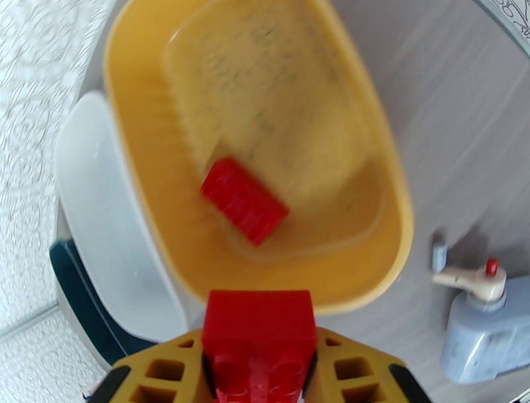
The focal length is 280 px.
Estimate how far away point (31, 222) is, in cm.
44.3
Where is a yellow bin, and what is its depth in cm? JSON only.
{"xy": [262, 83], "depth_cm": 18.7}
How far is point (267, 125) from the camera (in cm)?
19.4
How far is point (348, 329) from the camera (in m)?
0.211
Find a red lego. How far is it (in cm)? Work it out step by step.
Pixel: (236, 193)
Edges: (209, 171), (273, 228)
Size in the image = sqrt((273 - 209)^2 + (228 - 171)^2) = 86 px
Physical size ≈ 6.3 cm
Depth = focal length * physical size / size in the image = 280 * 6.3 / 86 = 20.5 cm
